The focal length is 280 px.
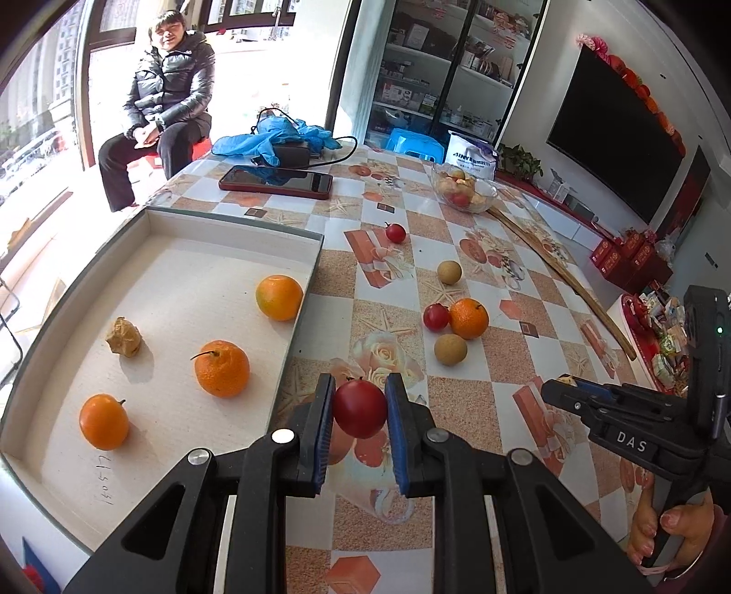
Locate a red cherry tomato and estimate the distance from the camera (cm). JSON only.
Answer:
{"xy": [360, 408], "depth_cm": 10.3}

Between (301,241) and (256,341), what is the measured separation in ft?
0.342

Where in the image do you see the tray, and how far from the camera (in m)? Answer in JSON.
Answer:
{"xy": [124, 337], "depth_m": 0.144}

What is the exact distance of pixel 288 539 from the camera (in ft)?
0.388

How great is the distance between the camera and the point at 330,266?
0.273 meters

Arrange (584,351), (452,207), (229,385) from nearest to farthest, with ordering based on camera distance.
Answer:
(229,385), (584,351), (452,207)

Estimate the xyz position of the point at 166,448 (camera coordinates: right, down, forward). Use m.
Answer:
(-0.119, 0.085, 0.128)

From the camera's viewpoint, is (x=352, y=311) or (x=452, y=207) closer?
(x=352, y=311)

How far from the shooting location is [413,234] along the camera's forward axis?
34.5 centimetres

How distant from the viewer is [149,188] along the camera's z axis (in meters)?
1.142

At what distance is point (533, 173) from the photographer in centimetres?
174.2

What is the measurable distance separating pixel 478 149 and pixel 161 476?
190.2 centimetres

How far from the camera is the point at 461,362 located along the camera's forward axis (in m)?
0.228

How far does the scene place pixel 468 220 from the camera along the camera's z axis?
416 mm

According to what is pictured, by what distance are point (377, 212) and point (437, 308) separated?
7.22 inches

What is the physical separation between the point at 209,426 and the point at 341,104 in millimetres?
1596

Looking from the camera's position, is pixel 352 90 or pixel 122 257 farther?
pixel 352 90

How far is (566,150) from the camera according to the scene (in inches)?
60.14

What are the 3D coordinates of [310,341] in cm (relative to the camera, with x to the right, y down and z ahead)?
(-3.7, 2.2, 21.2)
